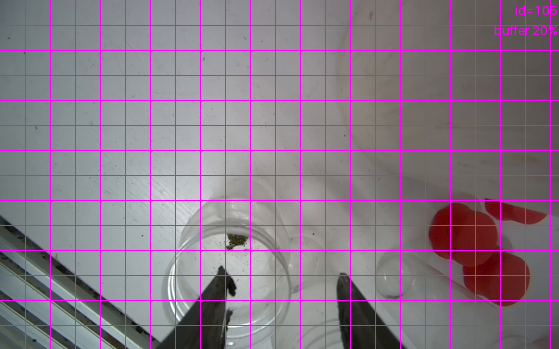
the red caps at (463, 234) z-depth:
23.1 cm.
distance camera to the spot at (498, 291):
24.9 cm.
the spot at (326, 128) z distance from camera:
22.4 cm.
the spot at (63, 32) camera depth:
18.0 cm.
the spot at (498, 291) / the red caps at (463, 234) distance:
9.7 cm.
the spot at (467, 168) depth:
11.8 cm.
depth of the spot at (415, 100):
12.2 cm.
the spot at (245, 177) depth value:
21.7 cm.
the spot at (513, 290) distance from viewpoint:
25.1 cm.
